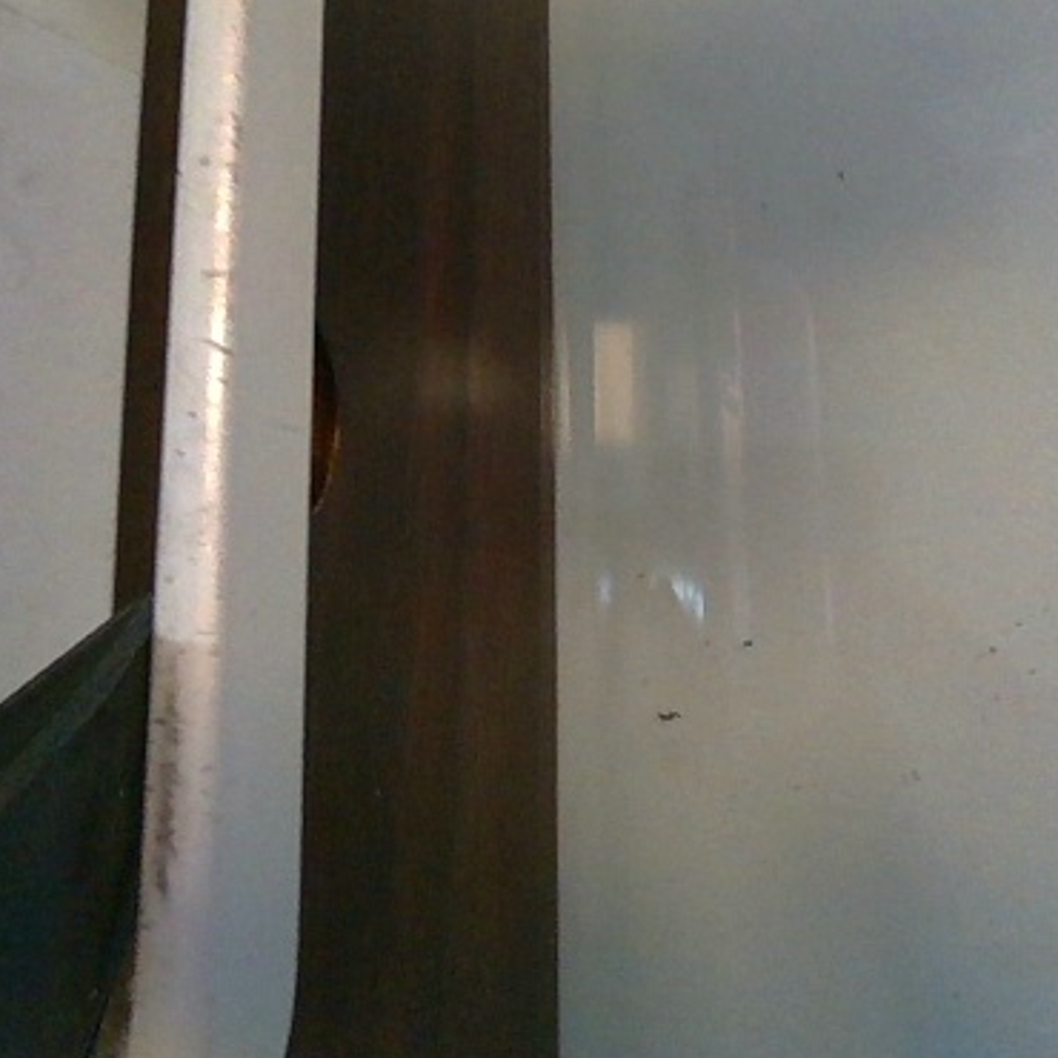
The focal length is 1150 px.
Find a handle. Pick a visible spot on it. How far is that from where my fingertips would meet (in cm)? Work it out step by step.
Where the fingertips would meet: at (630, 640), depth ≈ 10.2 cm
Handle: at (233, 270), depth ≈ 9.9 cm
Forward = object depth - fingertip depth = 9.9 - 10.2 = -0.3 cm
Right of the fingertips ≈ -3.5 cm
Down from the fingertips ≈ -3.3 cm
Distance = √(forward² + right² + down²) = √((-0.3)² + (-3.5)² + (-3.3)²) = 4.8 cm
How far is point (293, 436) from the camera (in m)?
0.10
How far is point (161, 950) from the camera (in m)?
0.09
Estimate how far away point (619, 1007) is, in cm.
24.5
